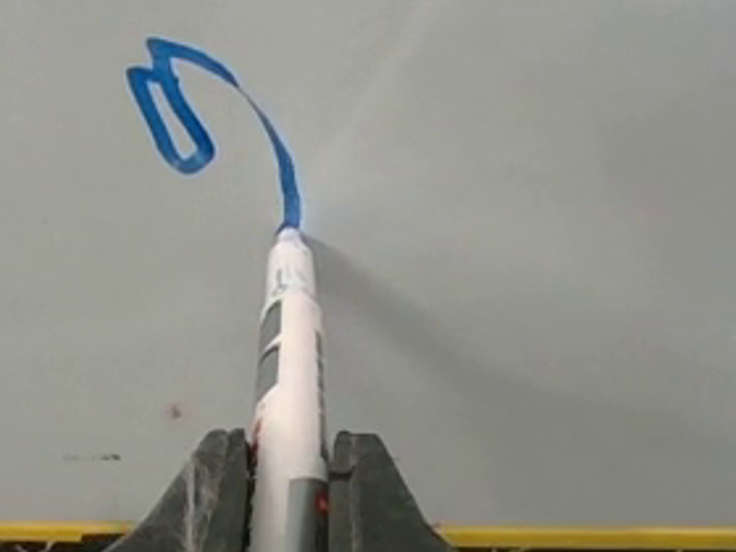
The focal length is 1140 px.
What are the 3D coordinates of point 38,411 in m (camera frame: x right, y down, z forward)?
(-0.072, 0.030, 0.248)

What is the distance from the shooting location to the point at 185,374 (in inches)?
9.03

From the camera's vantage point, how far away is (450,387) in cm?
21.6

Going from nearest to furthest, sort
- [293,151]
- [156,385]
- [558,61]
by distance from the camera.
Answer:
[558,61] → [293,151] → [156,385]

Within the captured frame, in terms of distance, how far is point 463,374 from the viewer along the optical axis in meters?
0.213

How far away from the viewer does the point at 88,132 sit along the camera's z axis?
0.195 metres

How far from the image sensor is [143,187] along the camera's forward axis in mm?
200

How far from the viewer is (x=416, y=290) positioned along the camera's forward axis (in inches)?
7.96

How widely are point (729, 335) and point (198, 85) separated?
9.8cm

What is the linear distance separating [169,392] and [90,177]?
54mm

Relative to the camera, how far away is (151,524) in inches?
4.20

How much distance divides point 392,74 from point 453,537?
0.377 feet

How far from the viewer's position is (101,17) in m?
0.179

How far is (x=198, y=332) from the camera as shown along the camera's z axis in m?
0.221

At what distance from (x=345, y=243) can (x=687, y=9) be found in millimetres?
70

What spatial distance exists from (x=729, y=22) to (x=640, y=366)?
67 mm

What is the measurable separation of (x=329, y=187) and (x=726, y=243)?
65 mm

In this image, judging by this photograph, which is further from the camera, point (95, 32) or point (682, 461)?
point (682, 461)

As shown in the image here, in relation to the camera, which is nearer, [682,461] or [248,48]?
[248,48]

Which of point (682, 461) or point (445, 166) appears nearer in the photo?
point (445, 166)

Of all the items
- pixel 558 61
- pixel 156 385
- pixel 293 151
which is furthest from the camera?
pixel 156 385

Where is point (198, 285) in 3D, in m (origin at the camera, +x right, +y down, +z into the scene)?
(-0.032, 0.002, 0.212)

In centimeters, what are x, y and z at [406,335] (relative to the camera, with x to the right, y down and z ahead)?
(0.7, 1.1, 21.0)
